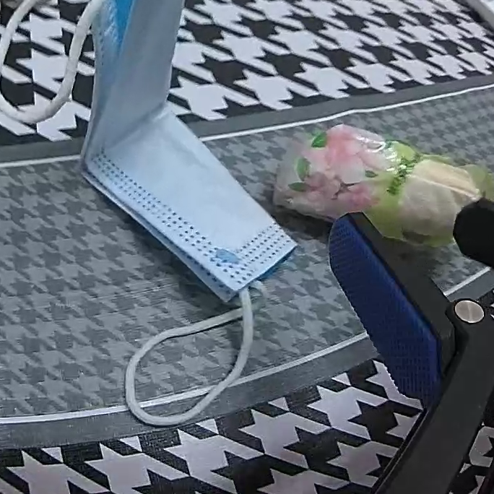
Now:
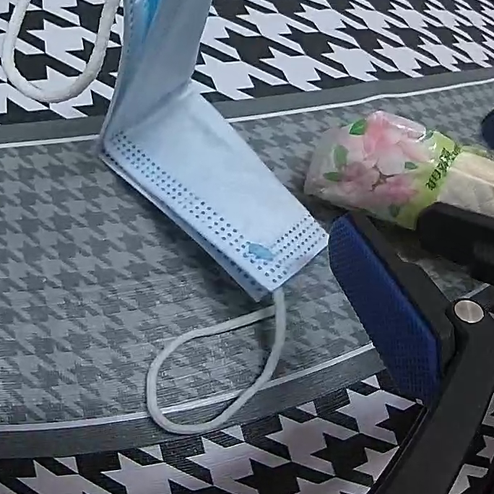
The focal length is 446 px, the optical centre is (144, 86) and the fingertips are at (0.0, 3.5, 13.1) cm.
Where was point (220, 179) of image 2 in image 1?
[192, 193]
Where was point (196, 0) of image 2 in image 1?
[160, 31]
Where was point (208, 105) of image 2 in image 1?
[182, 125]
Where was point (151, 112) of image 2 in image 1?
[128, 133]
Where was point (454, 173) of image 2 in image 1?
[415, 180]
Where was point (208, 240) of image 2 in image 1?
[180, 248]
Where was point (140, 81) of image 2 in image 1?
[114, 105]
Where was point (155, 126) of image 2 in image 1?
[132, 145]
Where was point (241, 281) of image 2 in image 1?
[211, 284]
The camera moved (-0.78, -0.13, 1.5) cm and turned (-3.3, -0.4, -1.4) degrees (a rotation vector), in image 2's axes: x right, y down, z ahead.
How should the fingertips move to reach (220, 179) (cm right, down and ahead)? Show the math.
In image 1: (192, 193)
Lens distortion: small
With the camera's turn undone = (192, 193) rotated by (3.3, 0.4, 1.4) degrees = (192, 167)
Parallax in x = 192 - 220 = -28 px
Pixels from centre = 192 - 144 = 48 px
Depth = (focal length × move right - pixels from centre × move ahead) / parallax = (446 × (-0.78) - 48 × 1.5) / (-28) = (-347.88 - 72) / (-28) = -419.88 / (-28) = 15.0 cm
Right of the camera = (x - centre x) × depth / focal length = (220 - 144) × 15.0 / 446 = 2.6 cm
Down from the camera = (y - centre y) × depth / focal length = (179 - 86) × 15.0 / 446 = 3.1 cm
Offset = (right, down, depth) - fingertips = (2.6, 3.1, 15.0) - (0.0, 3.5, 13.1) = (2.6, -0.4, 1.9) cm
Would the fingertips close on that exact spot? no
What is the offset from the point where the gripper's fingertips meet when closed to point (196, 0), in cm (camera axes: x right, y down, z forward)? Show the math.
In image 1: (160, 31)
Lens distortion: small
With the camera's turn undone = (160, 31) rotated by (3.3, 0.4, 1.4) degrees = (165, 5)
Parallax in x = 165 - 196 = -31 px
Pixels from centre = 165 - 144 = 21 px
Depth = (focal length × move right - pixels from centre × move ahead) / parallax = (446 × (-0.78) - 21 × 1.5) / (-31) = (-347.88 - 31.5) / (-31) = -379.38 / (-31) = 12.2 cm
Right of the camera = (x - centre x) × depth / focal length = (196 - 144) × 12.2 / 446 = 1.4 cm
Down from the camera = (y - centre y) × depth / focal length = (0 - 86) × 12.2 / 446 = -2.4 cm
Offset = (right, down, depth) - fingertips = (1.4, -2.4, 12.2) - (0.0, 3.5, 13.1) = (1.4, -5.9, -0.9) cm
Would the fingertips close on that exact spot? no
